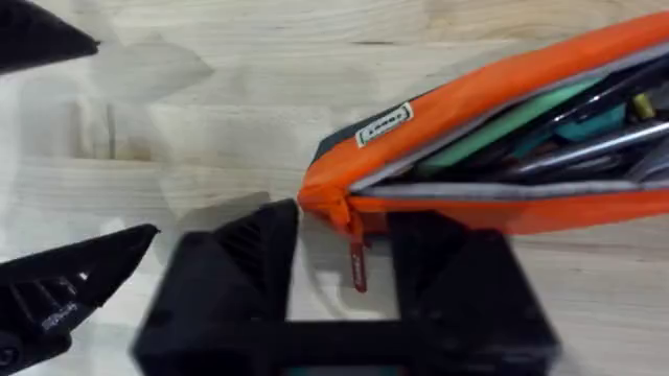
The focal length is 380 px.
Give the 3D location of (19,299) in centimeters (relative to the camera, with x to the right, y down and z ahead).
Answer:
(-12.4, 4.5, 14.8)

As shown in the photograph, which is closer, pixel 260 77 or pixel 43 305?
pixel 43 305

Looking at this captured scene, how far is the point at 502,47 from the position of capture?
0.25 metres

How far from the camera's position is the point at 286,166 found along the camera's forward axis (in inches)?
11.18

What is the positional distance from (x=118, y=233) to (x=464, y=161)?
0.19 m

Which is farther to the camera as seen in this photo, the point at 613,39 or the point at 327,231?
the point at 327,231

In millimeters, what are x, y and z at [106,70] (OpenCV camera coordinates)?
(-188, -91, 309)

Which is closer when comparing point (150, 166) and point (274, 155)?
point (274, 155)

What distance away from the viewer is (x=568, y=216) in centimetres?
20.0

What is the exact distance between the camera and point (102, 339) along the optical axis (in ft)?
1.05

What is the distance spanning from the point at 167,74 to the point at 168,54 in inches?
0.60

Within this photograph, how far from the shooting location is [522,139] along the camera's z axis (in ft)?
0.71

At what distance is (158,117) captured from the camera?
30.2cm

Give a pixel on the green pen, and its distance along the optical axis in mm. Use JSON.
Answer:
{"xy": [502, 124], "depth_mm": 209}

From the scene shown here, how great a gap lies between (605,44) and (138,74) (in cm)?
30.7

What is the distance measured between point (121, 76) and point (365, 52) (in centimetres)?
19.6

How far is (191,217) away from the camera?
0.30 m

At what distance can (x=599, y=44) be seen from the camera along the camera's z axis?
158 millimetres
